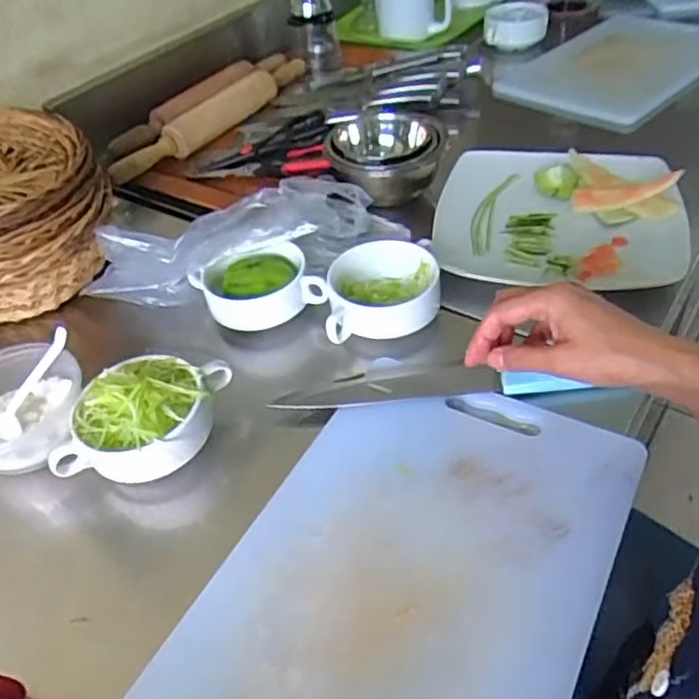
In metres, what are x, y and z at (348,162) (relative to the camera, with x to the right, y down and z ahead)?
(-0.002, -0.207, 0.694)

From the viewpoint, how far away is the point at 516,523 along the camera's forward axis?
43.5cm

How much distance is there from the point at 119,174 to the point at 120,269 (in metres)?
0.199

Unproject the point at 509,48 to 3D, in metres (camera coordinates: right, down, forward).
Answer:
(0.307, -0.578, 1.205)

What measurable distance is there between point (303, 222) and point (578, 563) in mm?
362

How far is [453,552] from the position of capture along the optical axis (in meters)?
0.423

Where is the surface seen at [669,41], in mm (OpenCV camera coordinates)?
(586, -564, 1151)

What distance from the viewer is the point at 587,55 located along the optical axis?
1147 millimetres

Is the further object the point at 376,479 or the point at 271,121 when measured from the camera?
the point at 271,121

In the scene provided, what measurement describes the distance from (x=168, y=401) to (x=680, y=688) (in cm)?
37.1

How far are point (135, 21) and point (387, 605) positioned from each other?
2.924 ft

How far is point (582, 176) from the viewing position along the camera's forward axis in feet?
2.390

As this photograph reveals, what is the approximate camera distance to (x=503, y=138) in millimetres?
1096

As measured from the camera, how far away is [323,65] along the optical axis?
1.018m

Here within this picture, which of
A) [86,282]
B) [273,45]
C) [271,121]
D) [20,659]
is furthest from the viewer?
[273,45]

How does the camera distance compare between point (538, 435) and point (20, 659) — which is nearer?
point (20, 659)

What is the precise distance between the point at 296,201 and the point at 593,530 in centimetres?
38.5

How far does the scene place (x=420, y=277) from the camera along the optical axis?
60.9 centimetres

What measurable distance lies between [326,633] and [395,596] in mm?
49

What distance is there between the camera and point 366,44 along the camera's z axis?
1.148 meters

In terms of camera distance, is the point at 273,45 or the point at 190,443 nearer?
the point at 190,443

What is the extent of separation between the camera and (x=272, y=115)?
904 millimetres

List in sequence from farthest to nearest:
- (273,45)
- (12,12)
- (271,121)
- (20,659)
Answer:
(273,45) → (271,121) → (12,12) → (20,659)
